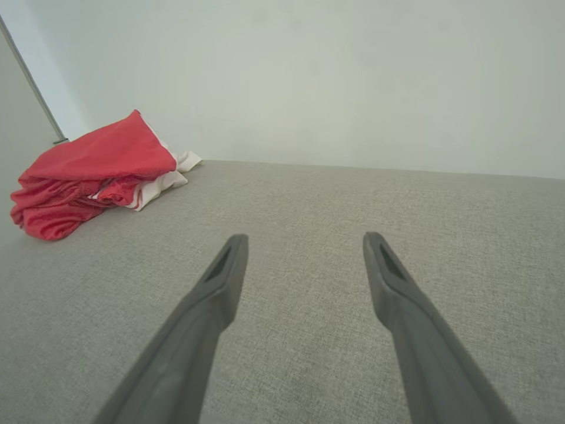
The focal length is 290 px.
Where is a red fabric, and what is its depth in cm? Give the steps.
Location: (118, 156)
Edge pixels: (11, 216), (157, 141)
Apparent size = sqrt((157 - 11)^2 + (216 - 141)^2) = 164 px
Real size: about 21.9 cm
Distance = focal length * real size / apparent size = 290 * 21.9 / 164 = 38.7 cm
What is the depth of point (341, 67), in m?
0.53
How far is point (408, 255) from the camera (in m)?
0.24
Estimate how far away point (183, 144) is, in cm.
81.2
